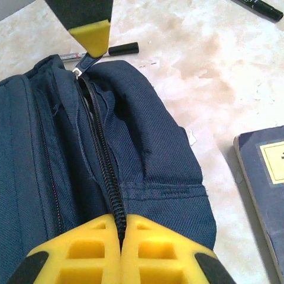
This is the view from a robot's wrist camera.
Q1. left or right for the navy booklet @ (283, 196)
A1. Right, judging by the image.

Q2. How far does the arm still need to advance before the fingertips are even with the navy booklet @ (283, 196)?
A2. Around 61 mm forward.

